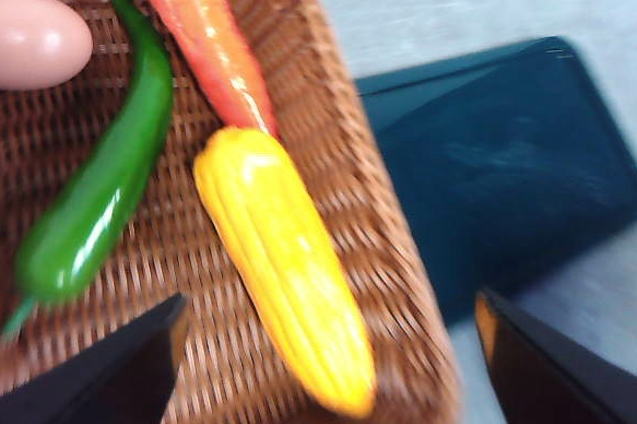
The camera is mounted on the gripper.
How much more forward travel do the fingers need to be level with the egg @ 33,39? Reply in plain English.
The forward offset of the egg @ 33,39 from the gripper's fingertips along the tool axis is 121 millimetres.
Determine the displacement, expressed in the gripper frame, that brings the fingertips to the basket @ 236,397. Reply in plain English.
Getting the fingertips onto the basket @ 236,397 requires moving 47 millimetres left, 104 millimetres down and 79 millimetres forward.
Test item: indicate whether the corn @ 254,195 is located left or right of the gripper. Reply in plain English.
To grasp the corn @ 254,195, the jaws have to slide left.
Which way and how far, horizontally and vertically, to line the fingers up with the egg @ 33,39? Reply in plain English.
To point right at the egg @ 33,39, I need to shift 132 millimetres left and 54 millimetres up.
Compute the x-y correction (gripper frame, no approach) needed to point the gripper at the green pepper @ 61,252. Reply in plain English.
The in-plane displacement from the gripper axis to the green pepper @ 61,252 amounts to 109 millimetres left and 24 millimetres down.
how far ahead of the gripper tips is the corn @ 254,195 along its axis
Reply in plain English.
The approach-axis offset between the TCP and the corn @ 254,195 is 98 millimetres.
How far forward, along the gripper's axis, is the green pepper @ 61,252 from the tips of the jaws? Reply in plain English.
Along the tool axis, the green pepper @ 61,252 sits beyond the tool tip by 72 millimetres.
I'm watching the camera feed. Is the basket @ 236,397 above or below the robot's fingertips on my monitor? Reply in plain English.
The basket @ 236,397 appears below the robot's fingertips in the picture.
